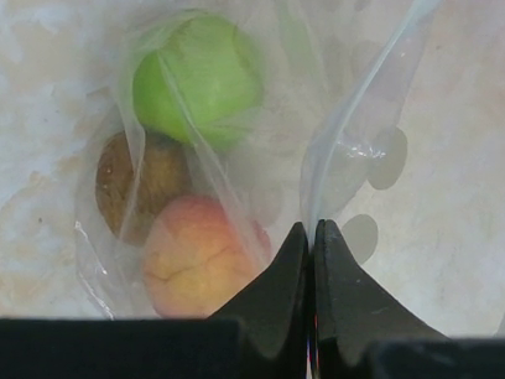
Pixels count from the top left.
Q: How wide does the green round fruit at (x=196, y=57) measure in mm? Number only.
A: 79
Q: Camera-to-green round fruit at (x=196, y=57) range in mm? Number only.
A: 301
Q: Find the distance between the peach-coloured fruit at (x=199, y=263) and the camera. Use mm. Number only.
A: 322
